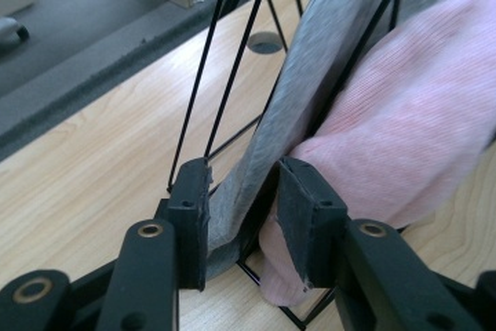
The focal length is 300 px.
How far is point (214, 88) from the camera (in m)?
0.35
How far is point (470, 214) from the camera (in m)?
0.25
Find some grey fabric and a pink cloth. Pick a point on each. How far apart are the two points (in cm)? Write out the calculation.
Grey fabric: at (336, 18), depth: about 11.2 cm
Pink cloth: at (398, 142), depth: about 9.7 cm
Offset across the image: about 5.0 cm
Depth offset = 11.2 - 9.7 = 1.5 cm
Straight-line distance = sqrt(offset across the image^2 + depth offset^2) = sqrt(5.0^2 + 1.5^2) = 5.2 cm
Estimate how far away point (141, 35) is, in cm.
142.3
